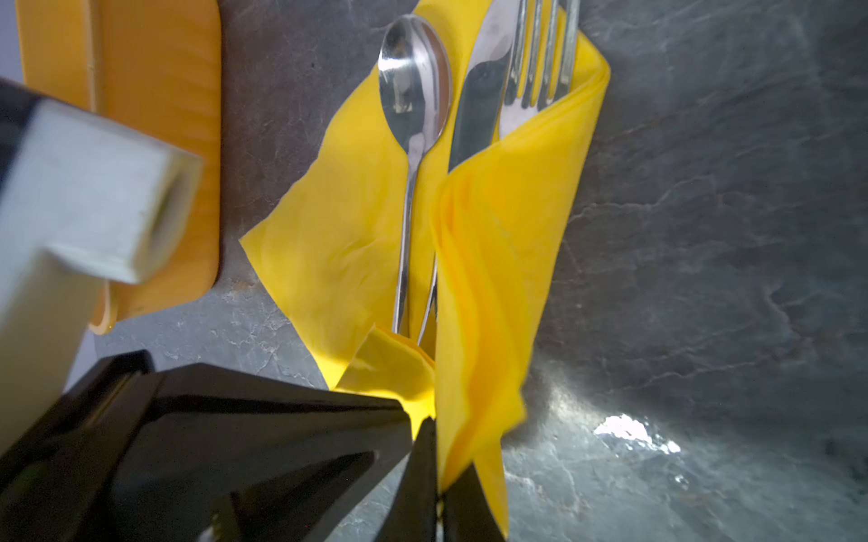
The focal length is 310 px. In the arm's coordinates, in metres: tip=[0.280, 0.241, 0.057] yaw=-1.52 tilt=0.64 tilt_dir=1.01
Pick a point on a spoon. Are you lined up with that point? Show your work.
Spoon: at (414, 63)
Spot straight below the gripper: (488, 373)
Offset right in the image ≈ -0.025 m
Offset up in the image ≈ 0.117 m
Image right, in the arm's axes = (cos(yaw), sin(yaw)) = (cos(-1.52), sin(-1.52)) = (0.051, -0.999)
Image up, in the arm's axes = (-sin(yaw), cos(yaw)) = (0.999, 0.051)
Move = offset right × image right + offset up × image up = -0.025 × (0.051, -0.999) + 0.117 × (0.999, 0.051) = (0.116, 0.031) m
Goal = tip + move = (0.280, 0.241) + (0.116, 0.031) = (0.396, 0.272) m
Length of the move = √(0.116² + 0.031²) = 0.120 m
Lined up (within 0.02 m)? 0.120 ≥ 0.02, so no
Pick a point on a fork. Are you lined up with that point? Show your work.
Fork: at (520, 108)
Spot straight below the gripper: (488, 373)
Offset right in the image ≈ 0.012 m
Offset up in the image ≈ 0.100 m
Image right, in the arm's axes = (cos(yaw), sin(yaw)) = (cos(-1.52), sin(-1.52)) = (0.051, -0.999)
Image up, in the arm's axes = (-sin(yaw), cos(yaw)) = (0.999, 0.051)
Move = offset right × image right + offset up × image up = 0.012 × (0.051, -0.999) + 0.100 × (0.999, 0.051) = (0.101, -0.007) m
Goal = tip + move = (0.280, 0.241) + (0.101, -0.007) = (0.381, 0.234) m
Length of the move = √(0.101² + (-0.007)²) = 0.101 m
Lined up (within 0.02 m)? 0.101 ≥ 0.02, so no
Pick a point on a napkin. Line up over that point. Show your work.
Napkin: at (345, 224)
Spot straight below the gripper: (488, 373)
Offset right in the image ≈ -0.081 m
Offset up in the image ≈ 0.060 m
Image right, in the arm's axes = (cos(yaw), sin(yaw)) = (cos(-1.52), sin(-1.52)) = (0.051, -0.999)
Image up, in the arm's axes = (-sin(yaw), cos(yaw)) = (0.999, 0.051)
Move = offset right × image right + offset up × image up = -0.081 × (0.051, -0.999) + 0.060 × (0.999, 0.051) = (0.056, 0.084) m
Goal = tip + move = (0.280, 0.241) + (0.056, 0.084) = (0.336, 0.325) m
Length of the move = √(0.056² + 0.084²) = 0.101 m
Already lined up (within 0.02 m)? 0.101 ≥ 0.02, so no
